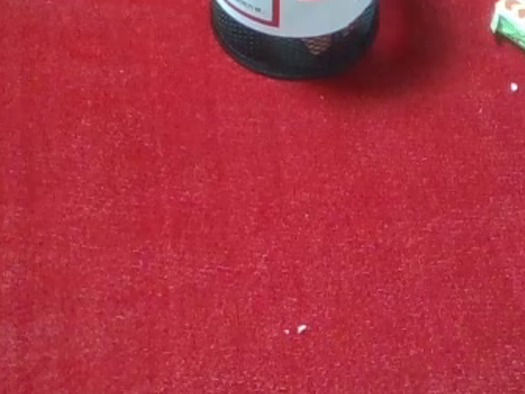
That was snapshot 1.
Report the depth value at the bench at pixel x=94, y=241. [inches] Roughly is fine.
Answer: 16
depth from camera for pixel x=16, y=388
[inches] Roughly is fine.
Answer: 15
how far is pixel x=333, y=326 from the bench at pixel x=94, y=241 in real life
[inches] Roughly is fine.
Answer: 4
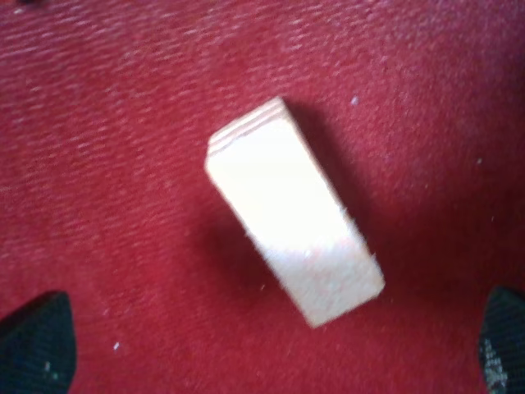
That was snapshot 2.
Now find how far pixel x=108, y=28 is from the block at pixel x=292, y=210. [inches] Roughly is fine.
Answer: 3
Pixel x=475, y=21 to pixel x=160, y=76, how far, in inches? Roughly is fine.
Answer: 4
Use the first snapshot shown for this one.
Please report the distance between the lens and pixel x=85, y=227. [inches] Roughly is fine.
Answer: 16
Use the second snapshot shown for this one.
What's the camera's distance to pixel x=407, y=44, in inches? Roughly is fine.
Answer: 6
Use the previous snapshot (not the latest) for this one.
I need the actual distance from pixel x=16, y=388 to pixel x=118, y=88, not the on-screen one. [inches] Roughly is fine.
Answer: 6
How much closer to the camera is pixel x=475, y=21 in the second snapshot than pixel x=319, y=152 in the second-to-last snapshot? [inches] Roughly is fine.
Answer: 10
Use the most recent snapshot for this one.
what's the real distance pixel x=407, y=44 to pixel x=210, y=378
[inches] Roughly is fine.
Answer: 6
